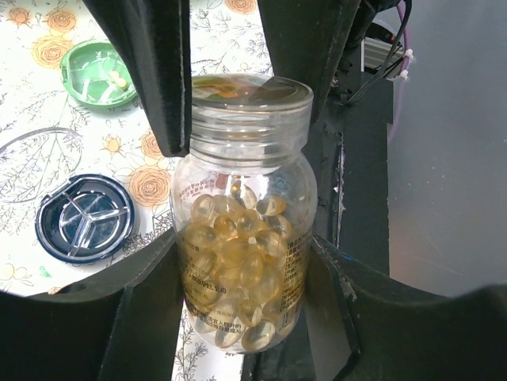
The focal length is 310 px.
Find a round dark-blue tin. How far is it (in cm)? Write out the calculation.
Pixel: (85, 218)
Edges: (61, 186), (111, 255)
Size in pixels = √((111 − 61)² + (255 − 186)²) = 85 px
True size ≈ 7.1 cm
Distance = focal length × true size ÷ size in pixels = 310 × 7.1 ÷ 85 = 25.9 cm
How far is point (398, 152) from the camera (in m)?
0.35
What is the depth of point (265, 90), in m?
0.09
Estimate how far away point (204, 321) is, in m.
0.12
